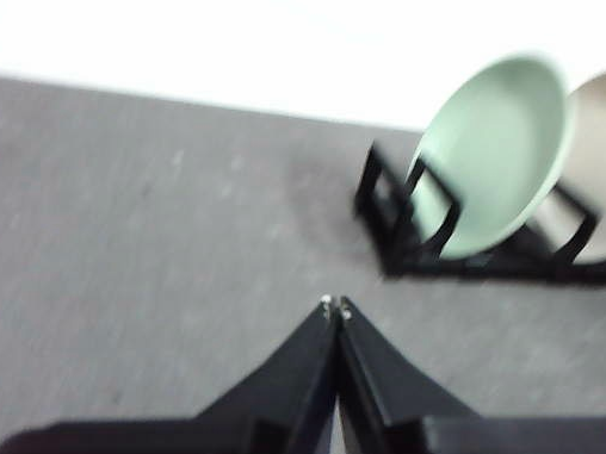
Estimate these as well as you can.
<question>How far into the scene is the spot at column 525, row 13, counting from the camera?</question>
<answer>32.1 inches</answer>
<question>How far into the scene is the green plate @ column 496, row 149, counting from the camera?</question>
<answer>20.4 inches</answer>
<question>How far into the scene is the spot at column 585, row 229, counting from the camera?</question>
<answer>20.2 inches</answer>
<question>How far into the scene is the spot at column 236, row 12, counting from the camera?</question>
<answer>28.8 inches</answer>
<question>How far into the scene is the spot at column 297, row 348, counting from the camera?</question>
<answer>4.1 inches</answer>
